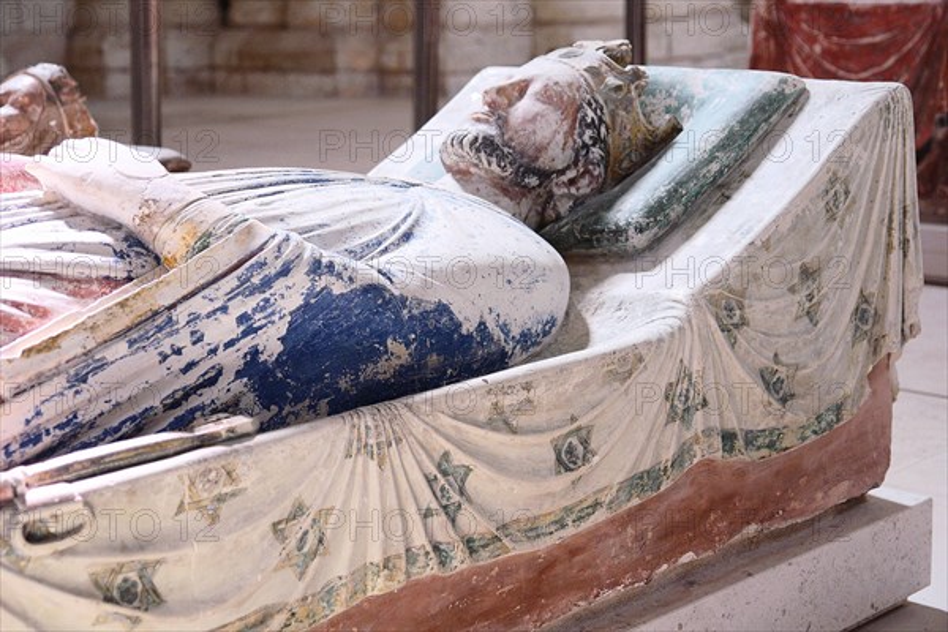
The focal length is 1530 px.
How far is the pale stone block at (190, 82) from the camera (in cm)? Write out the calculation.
Opposite edges: (161, 84), (212, 81)
Real size ≈ 36.1 cm
Size in the image = sqrt((212 - 161)^2 + (84 - 81)^2) = 51 px
Depth = focal length * real size / size in the image = 1530 * 36.1 / 51 = 1083.0 cm
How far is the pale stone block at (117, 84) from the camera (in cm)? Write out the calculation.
Opposite edges: (117, 71), (117, 98)
Real size ≈ 18.3 cm
Size in the image = 98 - 71 = 27 px
Depth = focal length * real size / size in the image = 1530 * 18.3 / 27 = 1037.0 cm
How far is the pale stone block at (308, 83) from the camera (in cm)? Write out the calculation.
Opposite edges: (286, 85), (337, 85)
Real size ≈ 34.4 cm
Size in the image = 337 - 286 = 51 px
Depth = focal length * real size / size in the image = 1530 * 34.4 / 51 = 1032.0 cm
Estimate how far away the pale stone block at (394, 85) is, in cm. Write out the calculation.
Opposite edges: (377, 82), (414, 82)
Real size ≈ 25.0 cm
Size in the image = 414 - 377 = 37 px
Depth = focal length * real size / size in the image = 1530 * 25.0 / 37 = 1033.8 cm
